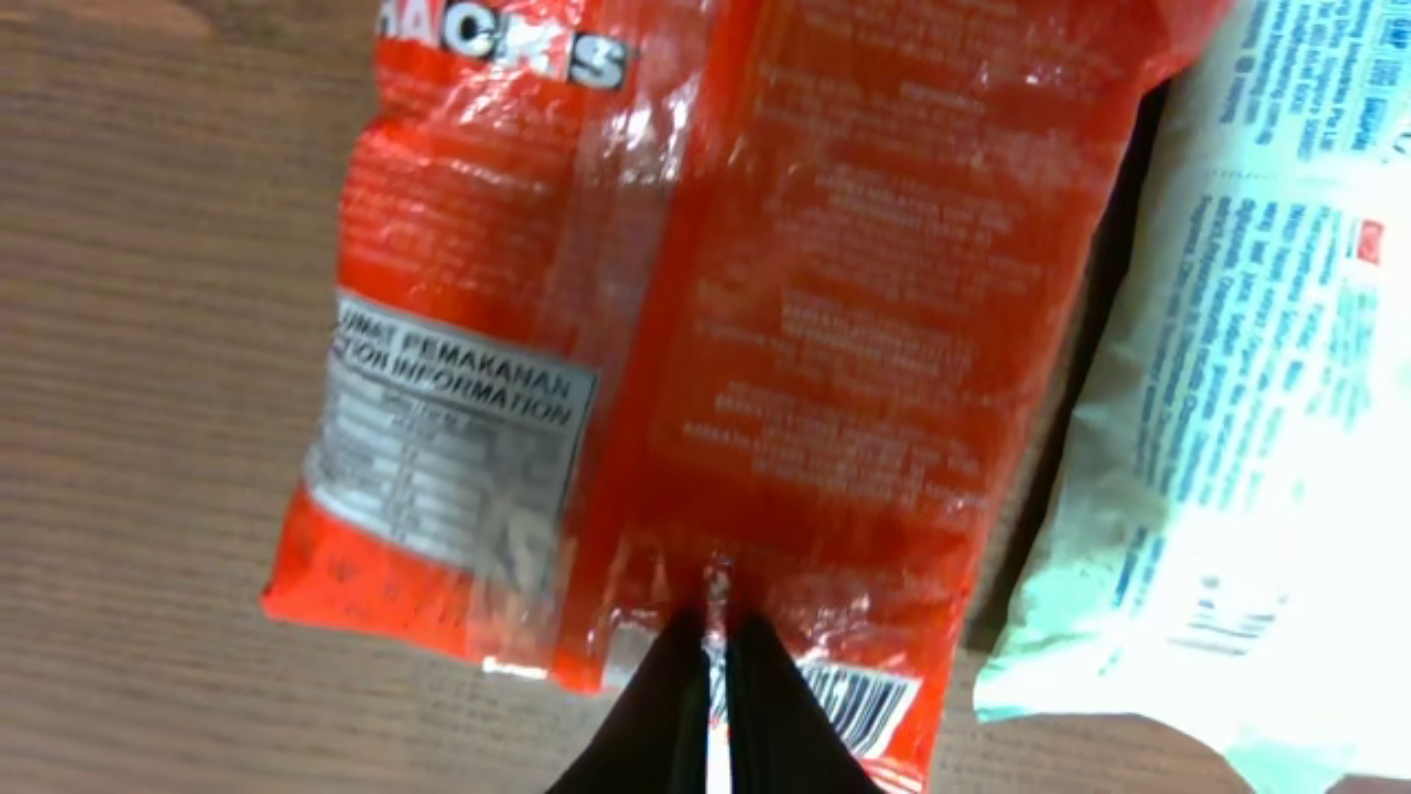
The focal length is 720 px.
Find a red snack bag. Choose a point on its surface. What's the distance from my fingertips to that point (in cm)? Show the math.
Where the fingertips would meet: pixel (702, 651), depth ≈ 9.5 cm
Red snack bag: pixel (825, 164), depth ≈ 9.1 cm
Forward = object depth - fingertip depth = 9.1 - 9.5 = -0.4 cm
Right of the fingertips ≈ 1.6 cm
Down from the fingertips ≈ -6.3 cm
Distance = √(forward² + right² + down²) = √((-0.4)² + 1.6² + (-6.3)²) = 6.5 cm
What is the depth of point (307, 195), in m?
0.12
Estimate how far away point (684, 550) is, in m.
0.10
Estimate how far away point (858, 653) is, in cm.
10.0
